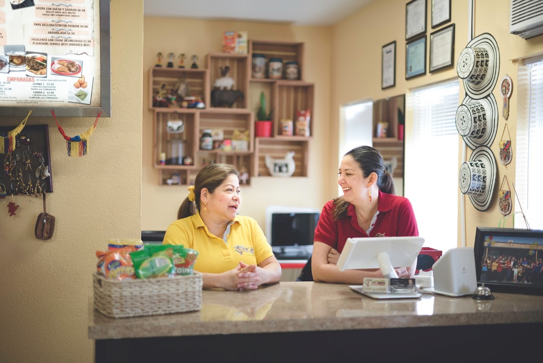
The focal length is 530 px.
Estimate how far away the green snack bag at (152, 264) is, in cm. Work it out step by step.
Opposite edges: (131, 261), (173, 261)
Actual span ~ 12.2 cm
Apparent span = 173 - 131 = 42 px
Depth = focal length * actual span / apparent span = 530 * 12.2 / 42 = 154.0 cm
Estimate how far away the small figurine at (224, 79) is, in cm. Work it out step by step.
Opposite edges: (225, 65), (225, 89)
Actual span ~ 23.4 cm
Apparent span = 89 - 65 = 24 px
Depth = focal length * actual span / apparent span = 530 * 23.4 / 24 = 516.8 cm
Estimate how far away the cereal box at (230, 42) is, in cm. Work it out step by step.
Opposite edges: (230, 31), (229, 53)
Actual span ~ 20.9 cm
Apparent span = sqrt((230 - 229)**2 + (53 - 31)**2) = 22 px
Depth = focal length * actual span / apparent span = 530 * 20.9 / 22 = 503.5 cm
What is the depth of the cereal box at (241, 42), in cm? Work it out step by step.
Opposite edges: (241, 31), (241, 53)
Actual span ~ 21.5 cm
Apparent span = 53 - 31 = 22 px
Depth = focal length * actual span / apparent span = 530 * 21.5 / 22 = 518.0 cm
